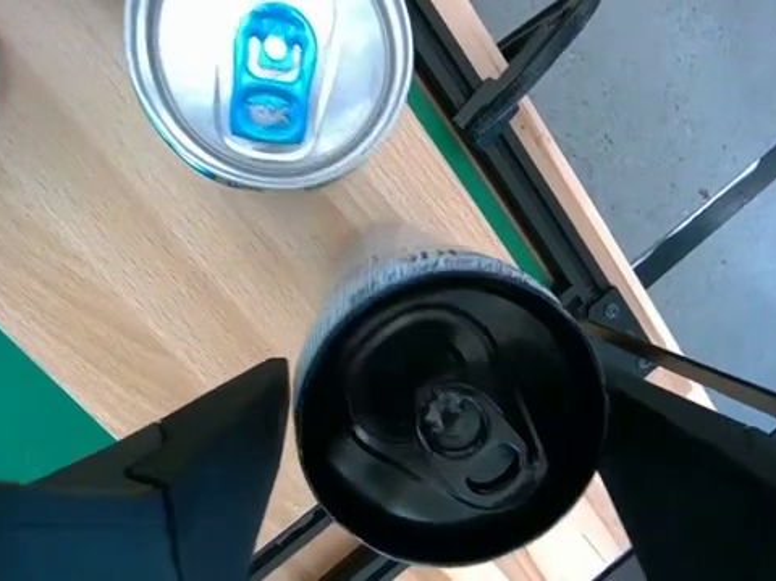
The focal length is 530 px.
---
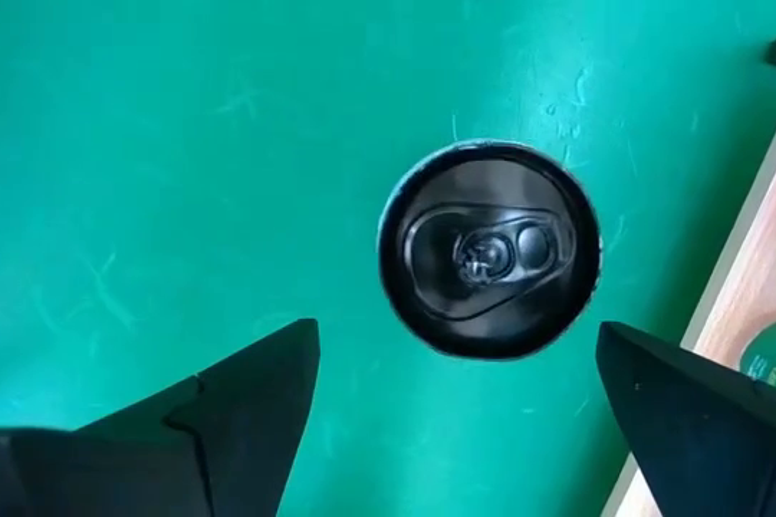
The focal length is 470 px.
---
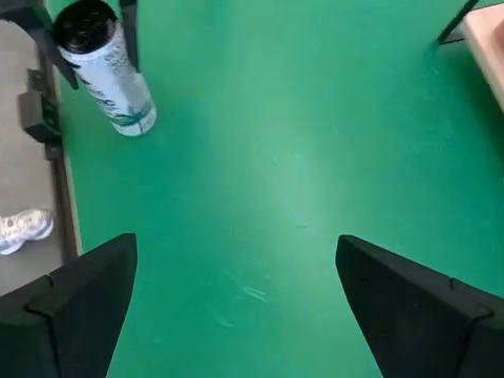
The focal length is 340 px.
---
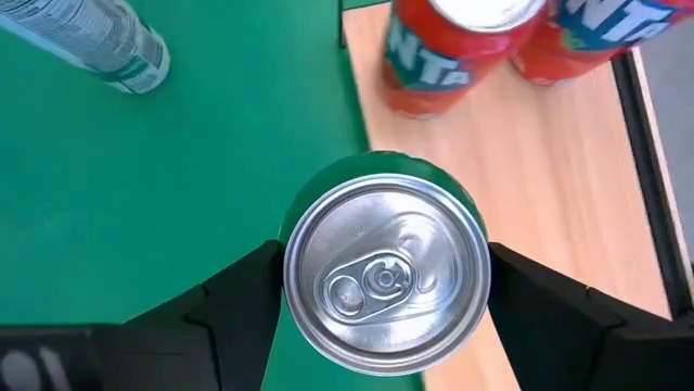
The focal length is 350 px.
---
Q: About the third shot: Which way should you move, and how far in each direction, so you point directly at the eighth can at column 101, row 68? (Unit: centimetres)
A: Left: 10.4 cm and up: 5.2 cm
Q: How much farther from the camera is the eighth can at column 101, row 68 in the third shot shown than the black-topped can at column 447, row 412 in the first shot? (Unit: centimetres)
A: 21.2 cm
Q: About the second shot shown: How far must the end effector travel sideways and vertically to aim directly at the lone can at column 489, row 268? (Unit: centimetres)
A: Right: 0.7 cm and up: 1.3 cm
